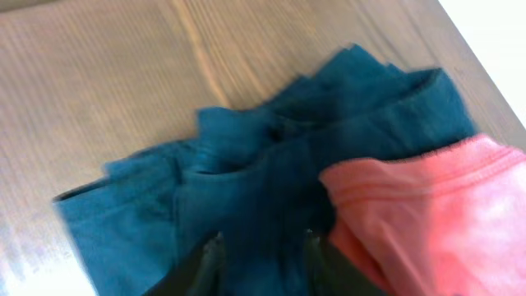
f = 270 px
[INFO] the red fabric near (x=468, y=180) forward separation from fingertips along the tool axis: 58 mm
[INFO] the red fabric near (x=468, y=180) left-right relation to gripper: Right
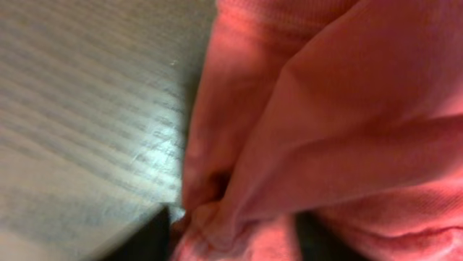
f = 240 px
[INFO] the red fabric near (x=327, y=133) forward separation from fingertips along the tool axis: 11 mm
[INFO] the red fabric near (x=327, y=133) left-right relation to gripper: Right
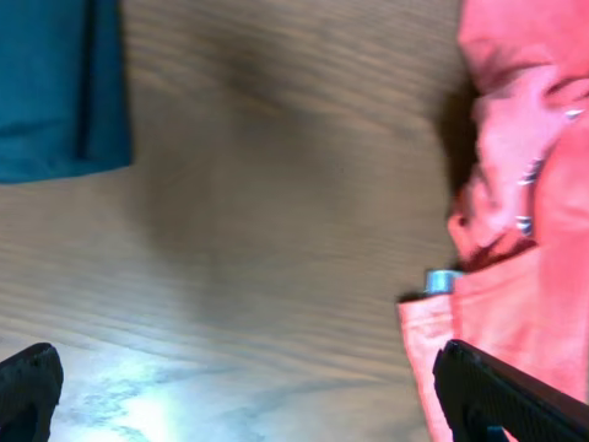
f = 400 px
[INFO] the red fabric near (x=550, y=192) forward separation from fingertips along the tool axis: 227 mm
[INFO] the red fabric near (x=550, y=192) left-right relation to gripper: Right
